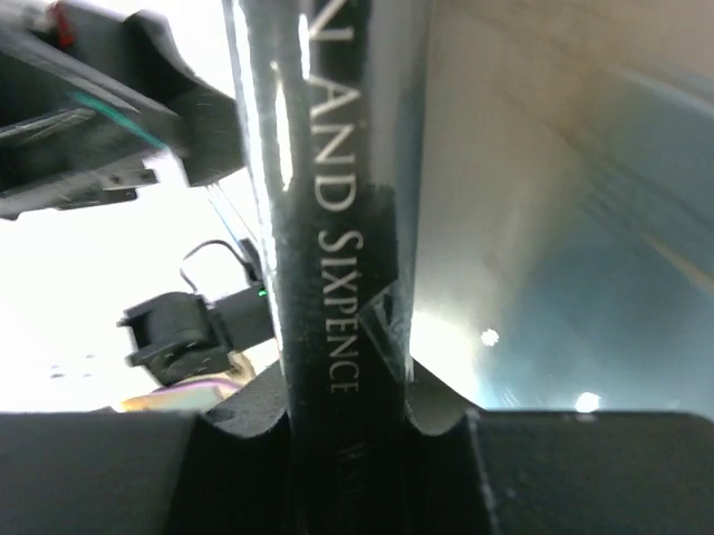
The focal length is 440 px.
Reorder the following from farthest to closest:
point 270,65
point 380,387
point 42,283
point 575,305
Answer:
point 42,283
point 575,305
point 380,387
point 270,65

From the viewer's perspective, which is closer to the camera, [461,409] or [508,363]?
[461,409]

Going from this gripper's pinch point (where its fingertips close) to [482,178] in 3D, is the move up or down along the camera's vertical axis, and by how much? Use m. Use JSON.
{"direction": "up", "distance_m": 0.051}

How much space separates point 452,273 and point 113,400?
0.375 meters

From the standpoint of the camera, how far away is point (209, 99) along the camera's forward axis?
24.8 cm

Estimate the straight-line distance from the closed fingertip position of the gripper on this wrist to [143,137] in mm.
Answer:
101

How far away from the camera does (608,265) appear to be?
0.102 meters

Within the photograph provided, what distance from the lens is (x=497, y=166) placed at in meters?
0.137

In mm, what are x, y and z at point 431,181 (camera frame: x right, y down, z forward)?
(30, -34, 171)

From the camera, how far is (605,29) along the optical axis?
3.67 inches

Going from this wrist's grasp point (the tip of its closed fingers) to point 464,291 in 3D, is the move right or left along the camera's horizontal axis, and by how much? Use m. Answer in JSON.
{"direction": "right", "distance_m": 0.047}

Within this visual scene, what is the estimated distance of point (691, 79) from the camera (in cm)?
8.1

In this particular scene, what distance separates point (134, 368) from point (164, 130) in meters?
0.320

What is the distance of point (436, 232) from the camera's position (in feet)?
0.593

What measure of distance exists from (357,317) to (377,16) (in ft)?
0.124

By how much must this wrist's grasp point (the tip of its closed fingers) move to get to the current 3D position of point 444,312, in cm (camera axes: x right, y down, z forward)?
(4.3, -0.1, 5.0)

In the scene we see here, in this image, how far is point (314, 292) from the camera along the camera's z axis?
0.200 ft

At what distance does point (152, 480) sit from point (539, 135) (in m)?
0.120

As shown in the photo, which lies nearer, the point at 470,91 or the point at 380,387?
the point at 380,387

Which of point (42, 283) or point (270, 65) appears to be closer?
point (270, 65)

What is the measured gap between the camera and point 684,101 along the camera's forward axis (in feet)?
0.262

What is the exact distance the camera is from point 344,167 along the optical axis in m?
0.052

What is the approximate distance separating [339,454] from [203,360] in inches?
15.35

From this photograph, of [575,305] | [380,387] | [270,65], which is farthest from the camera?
[575,305]

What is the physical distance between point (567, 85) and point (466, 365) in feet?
0.420

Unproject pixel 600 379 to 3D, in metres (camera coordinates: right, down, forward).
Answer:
(0.067, 0.030, 0.118)

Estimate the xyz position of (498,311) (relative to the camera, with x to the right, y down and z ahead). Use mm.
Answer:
(54, 16, 163)
